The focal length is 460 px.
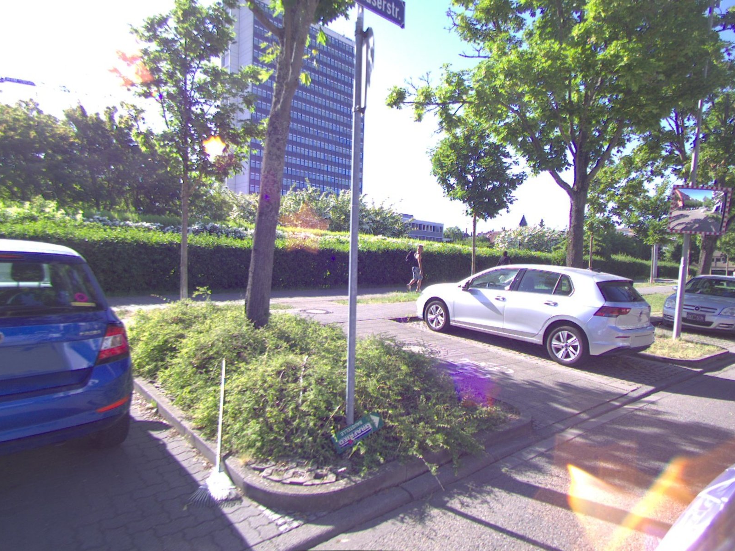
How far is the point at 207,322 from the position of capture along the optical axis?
5118 mm

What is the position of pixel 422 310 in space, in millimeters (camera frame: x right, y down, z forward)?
(1128, 683, 9457)

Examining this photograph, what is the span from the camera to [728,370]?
7.83 meters

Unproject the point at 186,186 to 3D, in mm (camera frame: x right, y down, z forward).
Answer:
(-3639, -1721, 8998)

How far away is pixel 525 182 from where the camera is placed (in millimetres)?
15430

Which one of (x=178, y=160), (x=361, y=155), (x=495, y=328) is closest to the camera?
(x=361, y=155)

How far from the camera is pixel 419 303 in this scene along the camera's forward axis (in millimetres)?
9591

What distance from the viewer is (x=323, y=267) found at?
1609 cm

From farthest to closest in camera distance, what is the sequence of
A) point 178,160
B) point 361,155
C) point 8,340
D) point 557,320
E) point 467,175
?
point 467,175
point 178,160
point 557,320
point 361,155
point 8,340

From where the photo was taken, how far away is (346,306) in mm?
11339

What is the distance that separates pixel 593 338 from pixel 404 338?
289 cm

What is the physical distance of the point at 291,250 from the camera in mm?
15138

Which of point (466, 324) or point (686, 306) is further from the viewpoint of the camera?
point (686, 306)

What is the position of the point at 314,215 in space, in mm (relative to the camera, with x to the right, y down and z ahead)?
(-4302, -4703, 36728)

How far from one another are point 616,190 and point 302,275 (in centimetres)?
1608

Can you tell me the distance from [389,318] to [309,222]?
2635 centimetres

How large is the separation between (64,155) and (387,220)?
25.0 m

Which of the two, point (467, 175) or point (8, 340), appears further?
point (467, 175)

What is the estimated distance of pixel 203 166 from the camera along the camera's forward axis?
885 cm

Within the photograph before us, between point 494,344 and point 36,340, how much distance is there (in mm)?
7139

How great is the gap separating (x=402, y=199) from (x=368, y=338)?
1381 inches

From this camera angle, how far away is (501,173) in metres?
15.1

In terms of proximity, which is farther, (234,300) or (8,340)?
(234,300)
